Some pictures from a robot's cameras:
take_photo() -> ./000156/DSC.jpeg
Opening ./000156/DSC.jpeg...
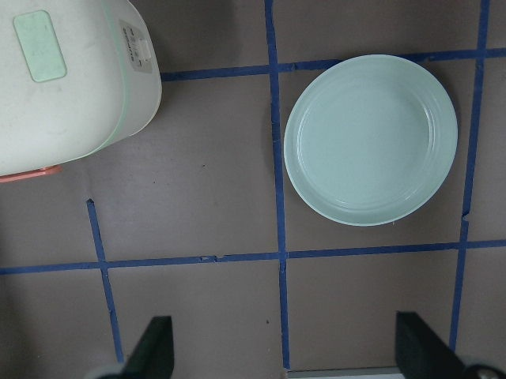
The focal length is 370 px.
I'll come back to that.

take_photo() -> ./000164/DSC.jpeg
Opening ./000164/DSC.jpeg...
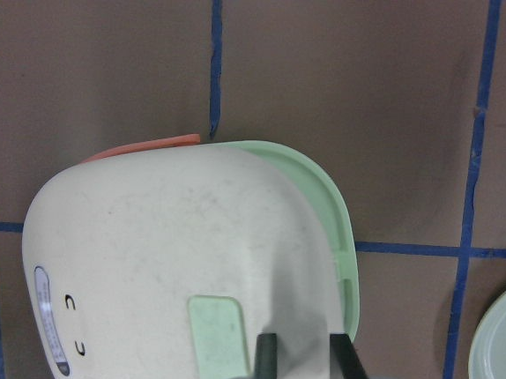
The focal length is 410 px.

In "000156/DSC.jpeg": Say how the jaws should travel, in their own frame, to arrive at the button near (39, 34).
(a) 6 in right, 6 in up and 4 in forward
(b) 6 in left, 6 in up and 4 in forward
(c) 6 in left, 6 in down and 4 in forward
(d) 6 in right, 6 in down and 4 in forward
(b)
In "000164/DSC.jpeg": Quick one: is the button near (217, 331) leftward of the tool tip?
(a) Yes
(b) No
(a)
